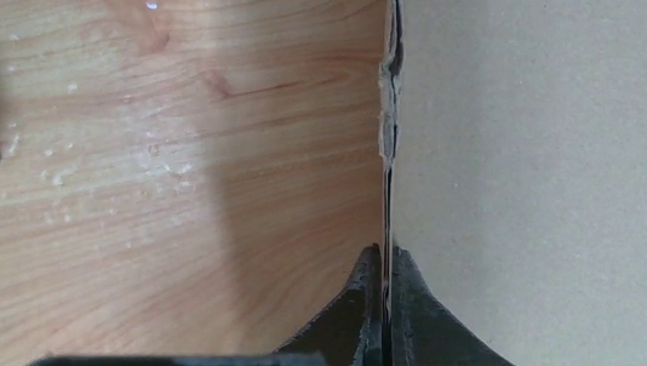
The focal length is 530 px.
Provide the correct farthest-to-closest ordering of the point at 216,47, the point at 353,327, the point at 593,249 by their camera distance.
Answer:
the point at 593,249 → the point at 216,47 → the point at 353,327

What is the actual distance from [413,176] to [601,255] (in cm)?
7.8

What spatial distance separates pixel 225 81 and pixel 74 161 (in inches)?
1.86

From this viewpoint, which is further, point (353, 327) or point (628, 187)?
point (628, 187)

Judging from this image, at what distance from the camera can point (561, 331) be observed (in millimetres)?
182

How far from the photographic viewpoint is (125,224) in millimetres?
161

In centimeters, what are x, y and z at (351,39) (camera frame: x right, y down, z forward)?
(0.9, -4.2, 15.7)

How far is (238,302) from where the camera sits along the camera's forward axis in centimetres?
17.0

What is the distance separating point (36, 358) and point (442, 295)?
12.7 cm

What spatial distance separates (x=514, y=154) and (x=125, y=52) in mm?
120

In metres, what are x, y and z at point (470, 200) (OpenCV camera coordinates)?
(0.049, 0.006, 0.168)

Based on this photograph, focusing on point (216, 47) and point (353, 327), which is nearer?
point (353, 327)

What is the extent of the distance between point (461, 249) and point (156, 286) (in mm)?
97

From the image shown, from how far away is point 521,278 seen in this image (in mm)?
176

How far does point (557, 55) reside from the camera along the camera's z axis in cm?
16.0

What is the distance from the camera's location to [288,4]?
0.15 metres

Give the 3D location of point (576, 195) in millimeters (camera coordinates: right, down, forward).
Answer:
(87, 4, 171)

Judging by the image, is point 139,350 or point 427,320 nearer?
point 427,320

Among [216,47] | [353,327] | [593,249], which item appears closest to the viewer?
[353,327]

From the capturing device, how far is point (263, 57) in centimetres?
15.5

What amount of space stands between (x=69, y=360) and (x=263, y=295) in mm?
136

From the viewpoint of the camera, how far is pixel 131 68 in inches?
5.98

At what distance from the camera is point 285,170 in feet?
0.53
